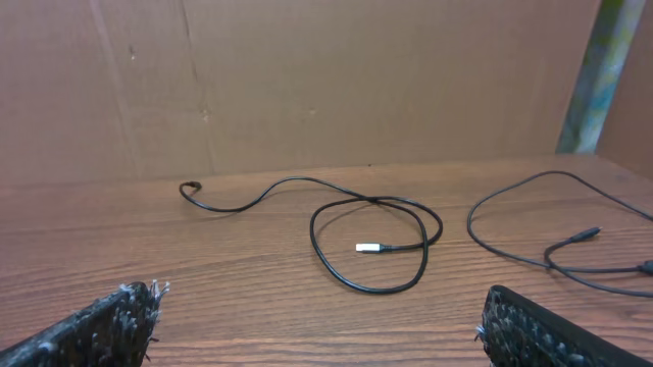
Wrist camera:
What is the distance between the camera and pixel (397, 287)?
Options: 35 cm | 17 cm | 72 cm | 8 cm
35 cm
How far from the camera would you say pixel (396, 263) is?
Options: 172 cm | 81 cm | 365 cm | 38 cm
38 cm
What's the distance to pixel (194, 168) from the camera position?
Options: 19 cm | 63 cm | 34 cm | 117 cm
63 cm
Could you work out the distance between pixel (194, 168) and pixel (279, 157)?
Options: 36 cm | 24 cm | 16 cm
16 cm
Work out how far pixel (279, 157) is from the camera's viewpoint.
Options: 35 cm | 63 cm | 20 cm | 113 cm
63 cm
Can you tell how far pixel (435, 30) is from the camera?
Options: 55 cm | 106 cm
55 cm
Guess how far pixel (609, 46) is from the lens.
Options: 28 cm | 58 cm | 40 cm | 20 cm
58 cm
